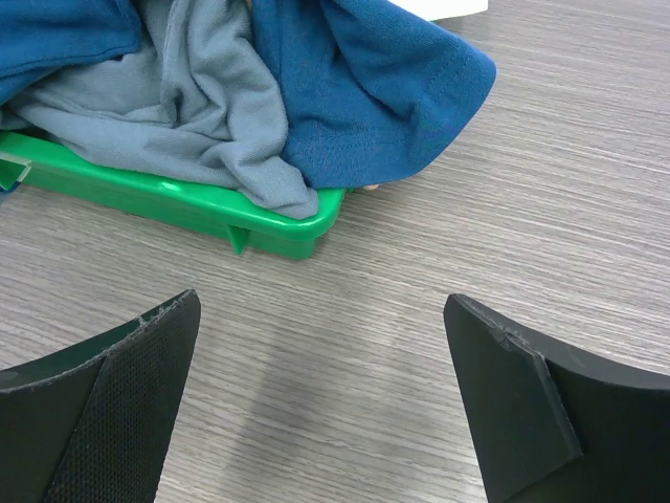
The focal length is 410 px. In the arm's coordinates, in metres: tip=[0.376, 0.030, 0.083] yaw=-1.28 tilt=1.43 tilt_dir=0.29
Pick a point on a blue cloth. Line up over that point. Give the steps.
Blue cloth: at (382, 88)
Spot straight below the gripper: (327, 360)
Gap right in the picture ≈ 0.023 m
Gap up in the picture ≈ 0.088 m
Picture right, in the arm's axes = (cos(yaw), sin(yaw)) = (cos(-1.28), sin(-1.28)) = (0.287, -0.958)
Picture up, in the arm's axes = (-sin(yaw), cos(yaw)) = (0.958, 0.287)
Move = gap right × picture right + gap up × picture up = 0.023 × (0.287, -0.958) + 0.088 × (0.958, 0.287) = (0.091, 0.003) m
New position = tip + move = (0.376, 0.030) + (0.091, 0.003) = (0.467, 0.033) m
Length of the move = √(0.091² + 0.003²) = 0.091 m
Already lined up (within 0.02 m)? 0.091 ≥ 0.02, so no
